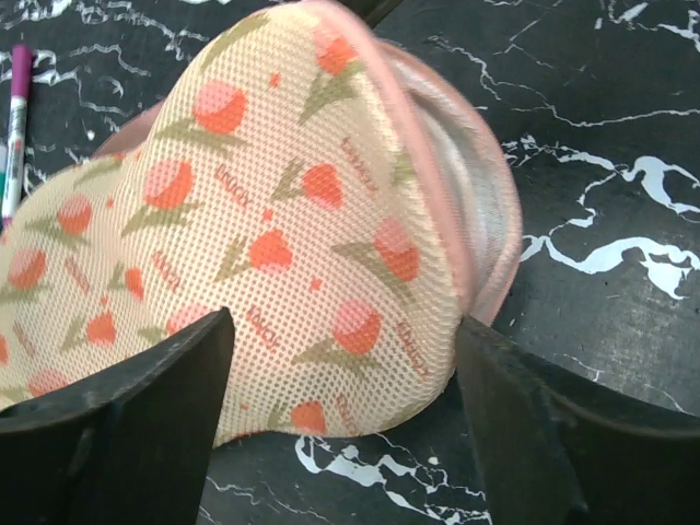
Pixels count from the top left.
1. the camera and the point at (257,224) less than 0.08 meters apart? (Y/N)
N
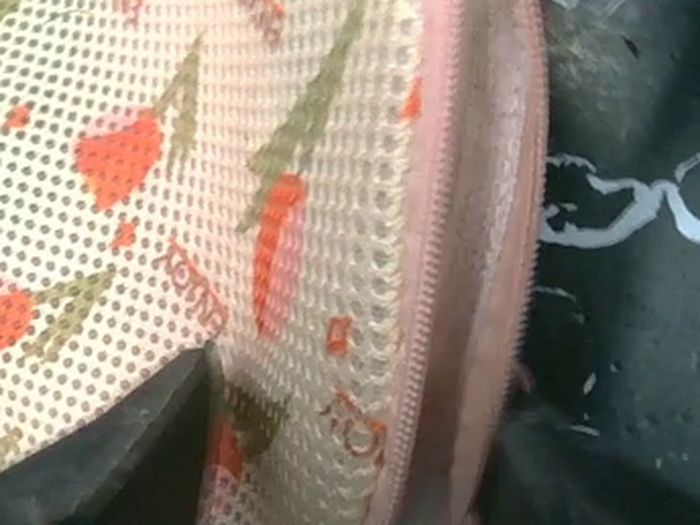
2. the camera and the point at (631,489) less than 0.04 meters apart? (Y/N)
N
